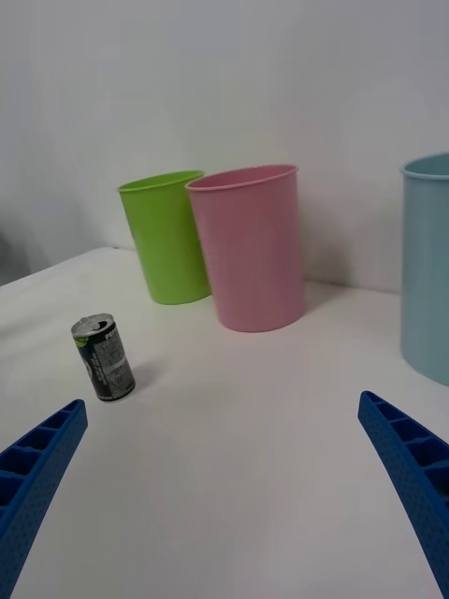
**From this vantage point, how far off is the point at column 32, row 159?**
about 49.4 inches

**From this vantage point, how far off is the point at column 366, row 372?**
about 17.3 inches

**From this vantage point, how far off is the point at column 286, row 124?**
about 23.5 inches

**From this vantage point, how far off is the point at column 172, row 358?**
about 21.2 inches

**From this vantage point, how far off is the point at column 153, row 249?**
about 26.2 inches

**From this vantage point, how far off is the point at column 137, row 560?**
about 11.3 inches

